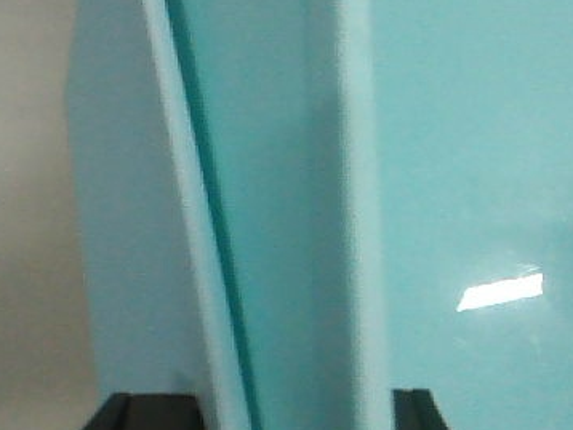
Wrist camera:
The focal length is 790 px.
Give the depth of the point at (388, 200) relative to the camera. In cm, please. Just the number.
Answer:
19.4
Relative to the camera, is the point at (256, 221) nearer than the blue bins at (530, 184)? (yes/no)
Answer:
yes
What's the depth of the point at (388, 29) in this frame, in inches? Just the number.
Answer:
7.7
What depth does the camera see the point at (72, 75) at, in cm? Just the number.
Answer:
26.9
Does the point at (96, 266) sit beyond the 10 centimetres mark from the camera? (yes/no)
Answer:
yes
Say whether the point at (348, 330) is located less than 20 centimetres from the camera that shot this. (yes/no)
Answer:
yes
